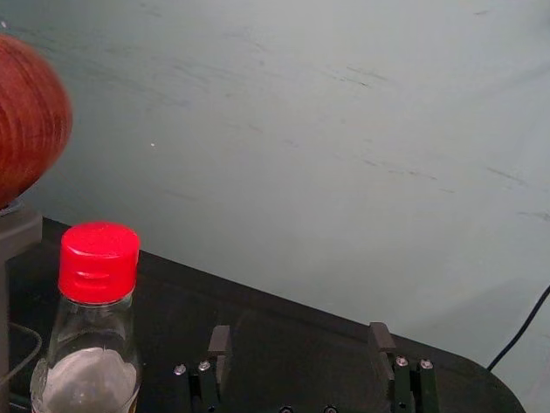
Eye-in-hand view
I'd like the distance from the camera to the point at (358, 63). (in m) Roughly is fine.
0.59
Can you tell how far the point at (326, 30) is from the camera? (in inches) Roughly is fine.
23
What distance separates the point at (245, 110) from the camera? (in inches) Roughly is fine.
25
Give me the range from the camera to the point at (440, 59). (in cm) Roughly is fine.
56
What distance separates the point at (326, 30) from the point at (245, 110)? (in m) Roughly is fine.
0.20
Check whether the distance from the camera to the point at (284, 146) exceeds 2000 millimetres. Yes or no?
no
